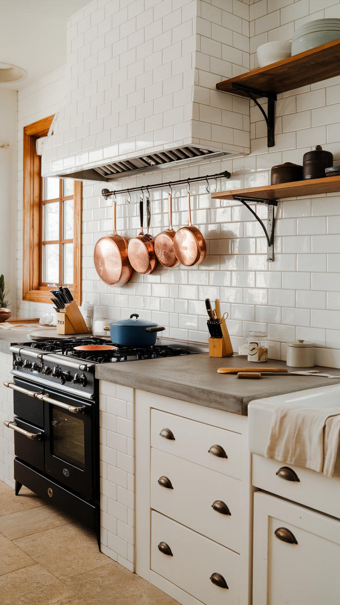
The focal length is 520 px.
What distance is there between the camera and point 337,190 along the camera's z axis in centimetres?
220

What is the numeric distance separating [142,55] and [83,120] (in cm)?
57

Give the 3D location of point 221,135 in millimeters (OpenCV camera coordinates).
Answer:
(249, -811, 2498)

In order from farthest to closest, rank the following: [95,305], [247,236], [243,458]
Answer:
[95,305] → [247,236] → [243,458]

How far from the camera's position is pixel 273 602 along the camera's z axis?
5.45 ft

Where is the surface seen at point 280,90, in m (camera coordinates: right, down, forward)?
(0.53, -1.02, 2.48)

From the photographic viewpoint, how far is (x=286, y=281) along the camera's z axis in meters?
2.48

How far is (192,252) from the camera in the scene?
2855 millimetres

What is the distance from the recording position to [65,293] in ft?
12.1

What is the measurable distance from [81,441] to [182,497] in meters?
0.74

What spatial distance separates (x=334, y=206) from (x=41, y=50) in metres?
2.84

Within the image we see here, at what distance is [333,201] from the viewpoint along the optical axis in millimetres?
2258

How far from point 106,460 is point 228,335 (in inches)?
34.4

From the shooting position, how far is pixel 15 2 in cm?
327

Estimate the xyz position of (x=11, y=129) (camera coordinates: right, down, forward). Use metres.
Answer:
(-1.50, -1.64, 4.89)

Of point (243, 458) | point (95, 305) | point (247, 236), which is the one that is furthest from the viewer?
point (95, 305)

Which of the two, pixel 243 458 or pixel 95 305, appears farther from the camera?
pixel 95 305

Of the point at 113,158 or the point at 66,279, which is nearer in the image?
the point at 113,158

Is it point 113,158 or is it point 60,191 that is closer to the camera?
point 113,158

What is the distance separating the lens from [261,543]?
169cm

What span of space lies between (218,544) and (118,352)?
3.90 feet

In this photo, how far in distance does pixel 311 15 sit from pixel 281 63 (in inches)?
16.9

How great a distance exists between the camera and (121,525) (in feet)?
7.71
